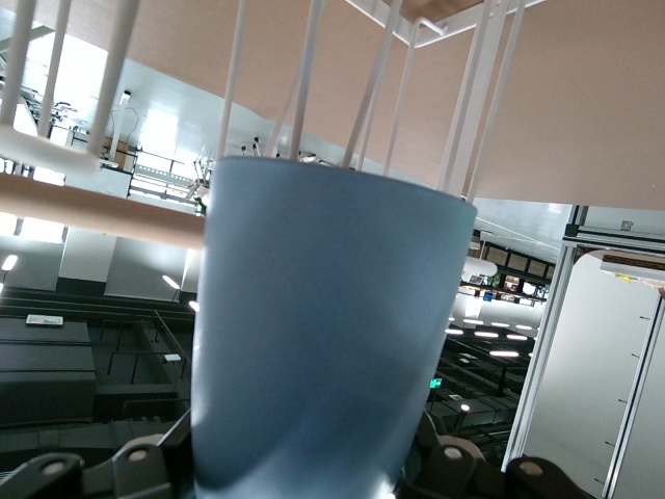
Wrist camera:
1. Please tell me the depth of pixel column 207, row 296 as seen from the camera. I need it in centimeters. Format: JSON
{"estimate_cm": 10}
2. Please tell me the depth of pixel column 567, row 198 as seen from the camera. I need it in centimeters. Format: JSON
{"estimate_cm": 67}
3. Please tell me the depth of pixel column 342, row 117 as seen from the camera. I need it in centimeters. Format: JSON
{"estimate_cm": 52}
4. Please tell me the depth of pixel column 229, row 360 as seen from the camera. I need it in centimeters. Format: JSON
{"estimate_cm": 10}
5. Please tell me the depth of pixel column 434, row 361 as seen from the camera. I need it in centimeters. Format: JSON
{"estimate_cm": 11}
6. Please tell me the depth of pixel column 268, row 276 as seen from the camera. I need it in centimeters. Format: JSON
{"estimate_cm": 9}
